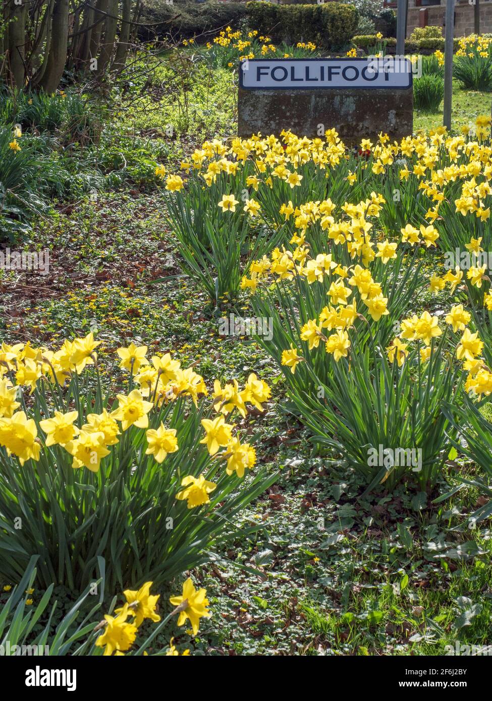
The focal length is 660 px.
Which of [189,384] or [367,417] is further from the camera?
[367,417]

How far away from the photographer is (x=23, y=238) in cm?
538

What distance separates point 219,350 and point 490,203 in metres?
1.89

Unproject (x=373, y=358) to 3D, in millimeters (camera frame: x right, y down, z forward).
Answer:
(583, 38, 3045)

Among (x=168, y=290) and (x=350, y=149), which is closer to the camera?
(x=168, y=290)

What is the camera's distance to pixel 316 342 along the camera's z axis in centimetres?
263

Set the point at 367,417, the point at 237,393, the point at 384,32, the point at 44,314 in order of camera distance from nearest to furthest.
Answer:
the point at 237,393, the point at 367,417, the point at 44,314, the point at 384,32

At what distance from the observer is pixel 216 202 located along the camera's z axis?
4656 millimetres

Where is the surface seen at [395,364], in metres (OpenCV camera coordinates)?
(0.57, 0.05, 2.50)

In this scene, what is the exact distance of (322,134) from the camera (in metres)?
7.35

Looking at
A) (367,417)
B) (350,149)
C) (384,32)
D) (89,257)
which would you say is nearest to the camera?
(367,417)

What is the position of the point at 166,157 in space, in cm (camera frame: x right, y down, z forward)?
(-92, -224, 769)

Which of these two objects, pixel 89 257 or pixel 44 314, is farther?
pixel 89 257

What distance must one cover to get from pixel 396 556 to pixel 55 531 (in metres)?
1.16

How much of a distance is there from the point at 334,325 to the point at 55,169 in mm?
4582

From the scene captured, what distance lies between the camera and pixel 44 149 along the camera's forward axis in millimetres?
6668

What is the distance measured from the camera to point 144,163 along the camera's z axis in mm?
7074

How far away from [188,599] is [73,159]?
240 inches

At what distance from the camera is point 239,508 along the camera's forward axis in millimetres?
1993

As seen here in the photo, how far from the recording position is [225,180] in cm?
497

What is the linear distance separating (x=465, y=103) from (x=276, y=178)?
24.1 feet

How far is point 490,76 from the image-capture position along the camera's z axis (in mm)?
11492

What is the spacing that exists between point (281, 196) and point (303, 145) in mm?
876
